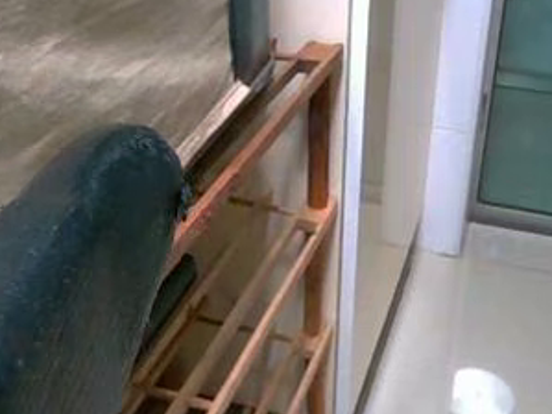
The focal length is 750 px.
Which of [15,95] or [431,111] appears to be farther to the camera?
[431,111]

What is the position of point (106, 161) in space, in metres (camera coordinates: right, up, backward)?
(-0.019, 0.005, -0.086)

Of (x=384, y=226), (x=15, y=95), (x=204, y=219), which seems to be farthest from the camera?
(x=384, y=226)

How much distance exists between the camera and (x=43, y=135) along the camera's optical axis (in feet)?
1.075

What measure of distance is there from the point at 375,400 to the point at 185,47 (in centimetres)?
76.1

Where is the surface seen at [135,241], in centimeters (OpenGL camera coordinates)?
(-1.6, -0.4, -8.8)

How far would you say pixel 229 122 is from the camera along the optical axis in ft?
1.773

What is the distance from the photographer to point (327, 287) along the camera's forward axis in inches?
33.20

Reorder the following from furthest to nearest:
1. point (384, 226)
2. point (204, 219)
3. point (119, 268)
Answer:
point (384, 226)
point (204, 219)
point (119, 268)

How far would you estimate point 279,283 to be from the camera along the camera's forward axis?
781 mm

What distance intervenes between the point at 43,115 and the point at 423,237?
100.5 centimetres

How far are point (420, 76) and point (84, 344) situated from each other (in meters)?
0.937

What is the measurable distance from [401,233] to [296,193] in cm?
34.7

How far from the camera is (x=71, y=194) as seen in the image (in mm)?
78

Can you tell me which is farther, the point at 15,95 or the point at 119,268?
the point at 15,95

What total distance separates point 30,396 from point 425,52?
0.965 metres

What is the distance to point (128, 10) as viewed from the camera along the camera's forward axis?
0.368 metres

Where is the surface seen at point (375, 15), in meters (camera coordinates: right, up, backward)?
(0.097, 0.186, -0.707)

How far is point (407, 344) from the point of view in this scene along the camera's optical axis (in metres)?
1.143

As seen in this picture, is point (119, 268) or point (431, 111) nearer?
point (119, 268)

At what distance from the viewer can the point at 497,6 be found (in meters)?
1.066

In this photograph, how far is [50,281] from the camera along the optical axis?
0.069 m

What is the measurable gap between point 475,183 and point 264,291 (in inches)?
25.41
